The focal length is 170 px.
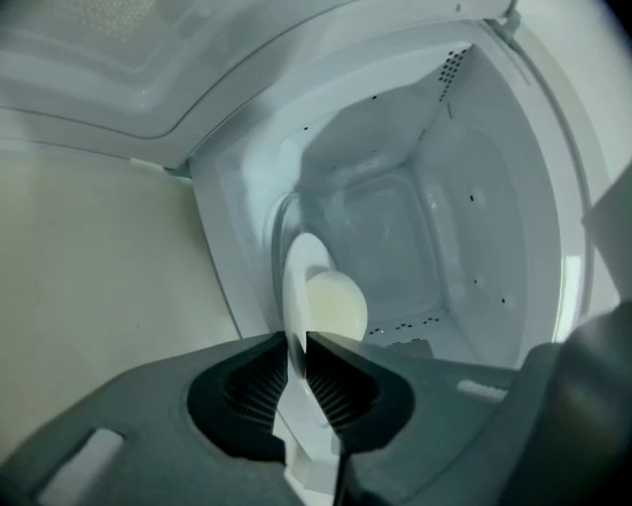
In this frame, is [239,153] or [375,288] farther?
[375,288]

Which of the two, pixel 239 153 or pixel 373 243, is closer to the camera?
pixel 239 153

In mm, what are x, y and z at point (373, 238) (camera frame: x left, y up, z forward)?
(-109, 28, 323)

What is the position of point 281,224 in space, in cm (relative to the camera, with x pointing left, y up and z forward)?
(2.9, 2.4, 14.2)

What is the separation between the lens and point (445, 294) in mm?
275

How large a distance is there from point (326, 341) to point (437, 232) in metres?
0.271

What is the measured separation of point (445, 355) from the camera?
0.198 meters

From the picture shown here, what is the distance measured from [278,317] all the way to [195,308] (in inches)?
2.37

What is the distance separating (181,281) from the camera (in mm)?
99

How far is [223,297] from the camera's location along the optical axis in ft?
0.415

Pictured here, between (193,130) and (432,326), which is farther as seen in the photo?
(432,326)

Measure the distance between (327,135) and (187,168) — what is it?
132 millimetres

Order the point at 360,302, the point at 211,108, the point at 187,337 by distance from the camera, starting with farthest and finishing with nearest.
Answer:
the point at 360,302
the point at 187,337
the point at 211,108

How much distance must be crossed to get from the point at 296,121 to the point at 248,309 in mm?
126

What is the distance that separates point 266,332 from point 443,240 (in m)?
0.288

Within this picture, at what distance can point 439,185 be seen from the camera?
8.24 inches

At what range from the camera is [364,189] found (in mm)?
313

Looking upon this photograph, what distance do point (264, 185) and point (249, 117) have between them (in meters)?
0.065

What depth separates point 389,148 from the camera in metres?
0.221

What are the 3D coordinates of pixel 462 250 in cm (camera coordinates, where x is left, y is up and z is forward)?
(-20.9, 0.2, 20.9)

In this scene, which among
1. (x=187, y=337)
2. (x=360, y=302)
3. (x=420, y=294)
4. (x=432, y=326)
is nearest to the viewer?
(x=187, y=337)

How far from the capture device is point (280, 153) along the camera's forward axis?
0.136 m

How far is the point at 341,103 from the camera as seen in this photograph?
8.6 cm
